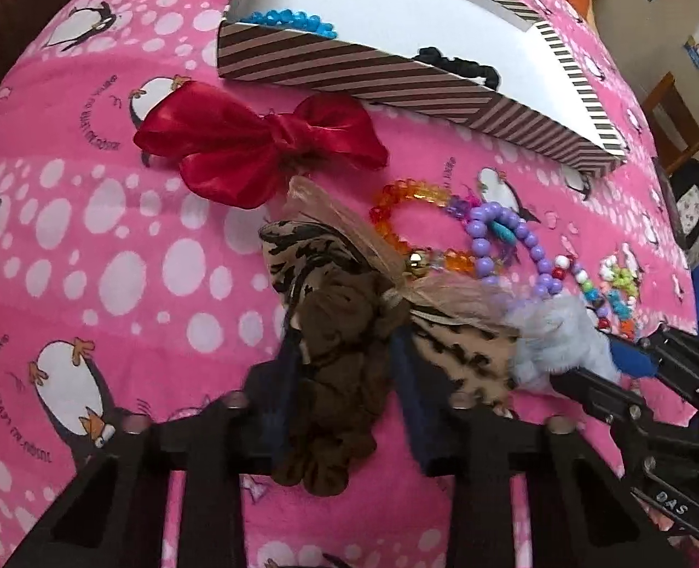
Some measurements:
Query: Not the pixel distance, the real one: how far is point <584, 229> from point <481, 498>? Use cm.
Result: 24.5 cm.
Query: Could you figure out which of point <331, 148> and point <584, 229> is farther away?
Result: Point <584, 229>.
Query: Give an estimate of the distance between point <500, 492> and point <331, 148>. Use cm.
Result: 12.9 cm.
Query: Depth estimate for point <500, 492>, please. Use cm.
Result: 5.1 cm.
